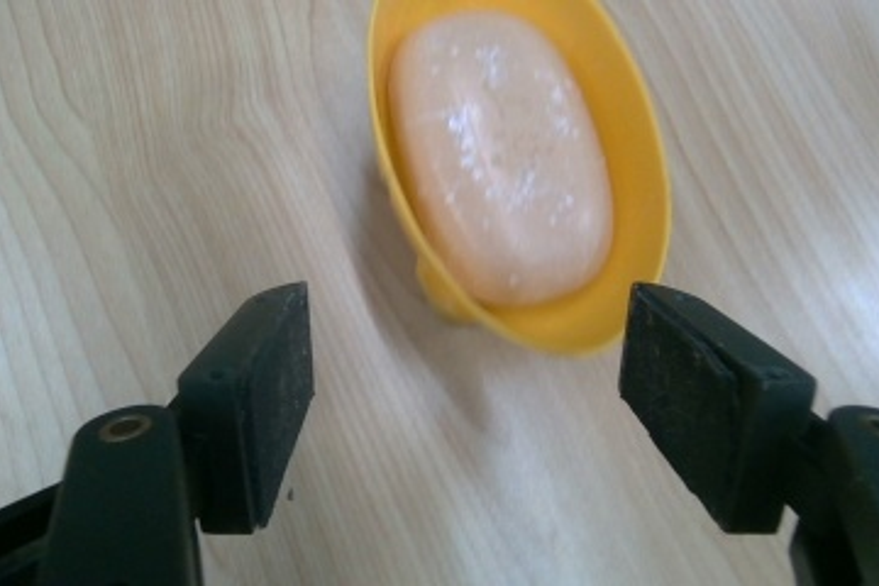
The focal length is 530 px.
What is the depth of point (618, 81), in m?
0.149
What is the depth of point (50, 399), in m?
0.161
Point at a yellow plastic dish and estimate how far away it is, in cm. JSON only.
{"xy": [572, 323], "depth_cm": 13.9}
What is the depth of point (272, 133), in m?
0.188
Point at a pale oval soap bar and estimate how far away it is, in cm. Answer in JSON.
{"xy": [501, 152], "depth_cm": 14.2}
